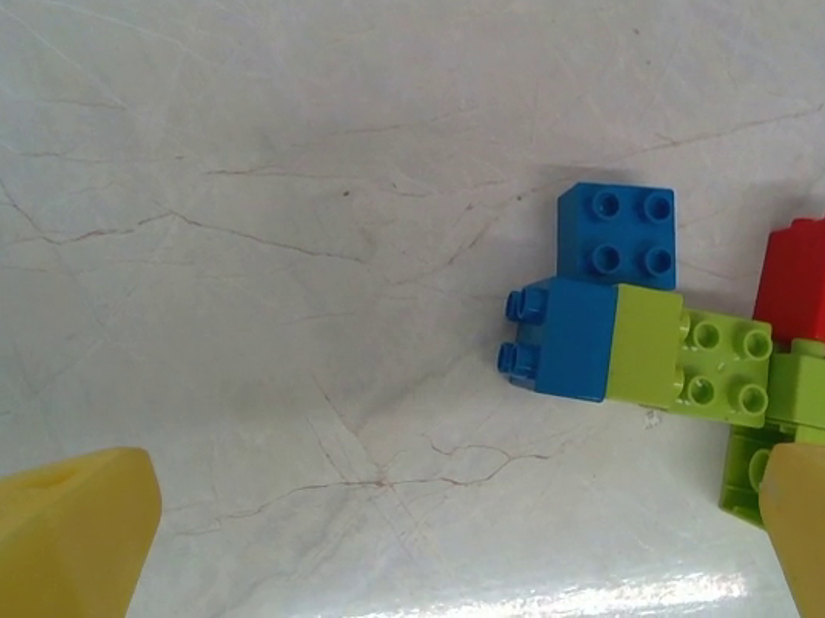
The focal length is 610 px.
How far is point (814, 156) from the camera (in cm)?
21.7
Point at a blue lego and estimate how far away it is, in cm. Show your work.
Location: (614, 225)
Edge pixels: (558, 232), (674, 239)
Span in pixels = √((674 - 558)² + (239 - 232)²) = 116 px
True span ≈ 3.5 cm
Distance = focal length · true span / span in pixels = 610 · 3.5 / 116 = 18.4 cm
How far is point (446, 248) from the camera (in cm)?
19.3
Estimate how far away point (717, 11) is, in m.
0.220
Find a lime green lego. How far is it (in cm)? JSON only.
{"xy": [813, 390], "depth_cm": 17.1}
